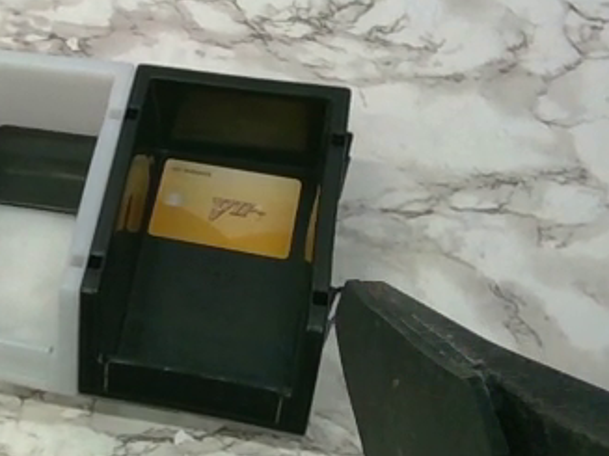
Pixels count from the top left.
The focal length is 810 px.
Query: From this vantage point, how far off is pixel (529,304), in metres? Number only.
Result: 0.491
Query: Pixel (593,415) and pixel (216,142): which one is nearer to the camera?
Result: pixel (593,415)
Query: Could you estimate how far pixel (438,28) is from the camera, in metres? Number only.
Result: 0.570
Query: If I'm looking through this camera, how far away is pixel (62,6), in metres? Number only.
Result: 0.560
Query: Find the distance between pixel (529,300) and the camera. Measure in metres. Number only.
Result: 0.492
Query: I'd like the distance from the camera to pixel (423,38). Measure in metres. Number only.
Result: 0.566
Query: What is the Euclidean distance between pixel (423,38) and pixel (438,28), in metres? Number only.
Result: 0.013
